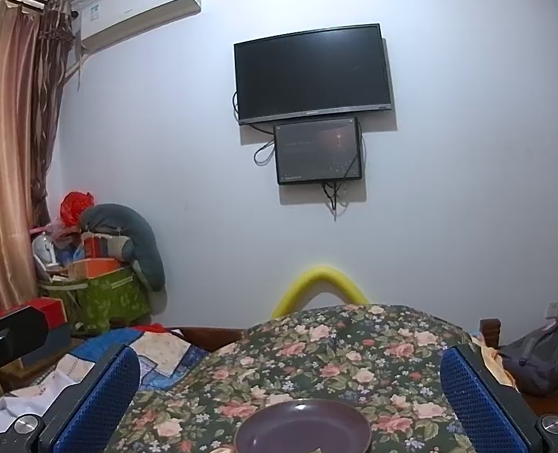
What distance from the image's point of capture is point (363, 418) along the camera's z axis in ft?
1.523

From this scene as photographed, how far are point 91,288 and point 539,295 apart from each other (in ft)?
7.456

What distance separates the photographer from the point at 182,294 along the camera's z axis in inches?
76.50

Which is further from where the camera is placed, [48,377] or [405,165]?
[405,165]

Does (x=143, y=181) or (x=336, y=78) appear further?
(x=143, y=181)

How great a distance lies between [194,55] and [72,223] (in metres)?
1.235

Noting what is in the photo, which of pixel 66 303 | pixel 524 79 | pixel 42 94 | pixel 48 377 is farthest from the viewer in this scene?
pixel 42 94

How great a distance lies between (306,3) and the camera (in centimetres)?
160.4

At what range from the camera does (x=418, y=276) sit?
1.622m

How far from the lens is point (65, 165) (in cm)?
208.7

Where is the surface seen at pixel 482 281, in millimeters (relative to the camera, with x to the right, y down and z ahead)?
(998, 257, 1540)

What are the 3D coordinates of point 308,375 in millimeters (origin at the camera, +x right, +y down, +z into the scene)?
(58, 296, 667)

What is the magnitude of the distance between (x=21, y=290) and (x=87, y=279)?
459 mm

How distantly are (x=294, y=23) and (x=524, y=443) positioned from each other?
6.309 feet

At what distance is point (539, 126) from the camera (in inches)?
54.14

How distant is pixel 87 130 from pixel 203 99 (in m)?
0.859

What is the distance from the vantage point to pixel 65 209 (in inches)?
79.16

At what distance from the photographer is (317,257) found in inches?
68.36

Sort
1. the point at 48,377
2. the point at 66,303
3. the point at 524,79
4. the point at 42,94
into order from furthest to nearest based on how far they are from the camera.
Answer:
the point at 42,94 > the point at 66,303 > the point at 524,79 > the point at 48,377

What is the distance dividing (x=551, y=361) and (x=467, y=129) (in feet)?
3.709

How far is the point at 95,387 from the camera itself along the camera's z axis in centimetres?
8.3

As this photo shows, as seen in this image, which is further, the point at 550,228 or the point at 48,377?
the point at 550,228

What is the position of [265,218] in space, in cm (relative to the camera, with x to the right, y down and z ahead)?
(-6.6, -4.0, 178.1)
